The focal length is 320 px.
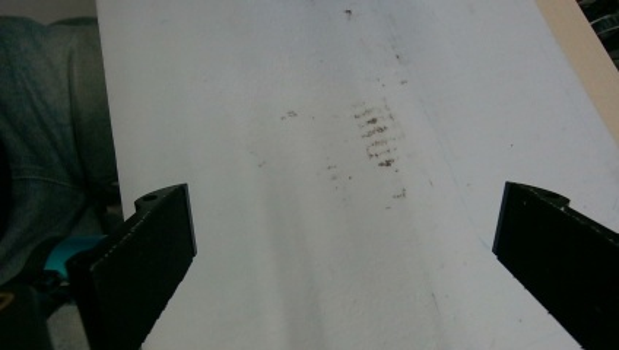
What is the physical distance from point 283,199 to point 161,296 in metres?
0.21

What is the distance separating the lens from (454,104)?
33.7cm

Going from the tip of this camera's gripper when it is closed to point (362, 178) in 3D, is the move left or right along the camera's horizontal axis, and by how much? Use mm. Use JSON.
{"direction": "right", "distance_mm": 42}

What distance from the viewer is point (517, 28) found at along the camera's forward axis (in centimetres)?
38.0

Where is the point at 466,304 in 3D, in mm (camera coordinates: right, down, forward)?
(140, 115, 280)

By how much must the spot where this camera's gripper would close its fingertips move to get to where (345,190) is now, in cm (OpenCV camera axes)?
(2.5, 0.8, 18.3)

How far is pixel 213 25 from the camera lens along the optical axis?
12.94 inches

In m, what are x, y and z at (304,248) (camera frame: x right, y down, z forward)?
(-0.004, 0.064, 0.276)

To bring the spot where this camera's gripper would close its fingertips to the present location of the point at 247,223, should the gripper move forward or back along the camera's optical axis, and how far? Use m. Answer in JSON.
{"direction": "forward", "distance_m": 0.163}

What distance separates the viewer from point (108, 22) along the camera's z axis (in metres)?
0.32

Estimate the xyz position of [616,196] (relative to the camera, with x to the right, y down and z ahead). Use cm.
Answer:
(32.3, 2.3, 33.1)

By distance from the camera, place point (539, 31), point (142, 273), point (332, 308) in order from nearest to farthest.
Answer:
point (142, 273)
point (332, 308)
point (539, 31)

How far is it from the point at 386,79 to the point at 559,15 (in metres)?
0.26

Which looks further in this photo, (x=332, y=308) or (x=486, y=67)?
(x=486, y=67)

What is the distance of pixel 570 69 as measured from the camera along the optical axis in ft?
1.22

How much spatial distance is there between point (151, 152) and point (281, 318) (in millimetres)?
183

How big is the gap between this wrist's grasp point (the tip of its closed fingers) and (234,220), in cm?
18.2

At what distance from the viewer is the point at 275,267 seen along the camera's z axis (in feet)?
0.88

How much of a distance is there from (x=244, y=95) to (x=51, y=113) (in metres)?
0.23

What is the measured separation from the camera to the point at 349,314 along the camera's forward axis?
265 millimetres

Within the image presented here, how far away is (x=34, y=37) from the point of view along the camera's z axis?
360mm

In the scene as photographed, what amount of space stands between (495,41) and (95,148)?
0.49 meters

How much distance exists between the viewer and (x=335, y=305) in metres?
0.27

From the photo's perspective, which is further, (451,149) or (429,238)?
(451,149)

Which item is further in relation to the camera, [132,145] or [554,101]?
[554,101]

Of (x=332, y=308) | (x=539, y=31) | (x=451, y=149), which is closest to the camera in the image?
(x=332, y=308)

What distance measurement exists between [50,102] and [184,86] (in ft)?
0.56
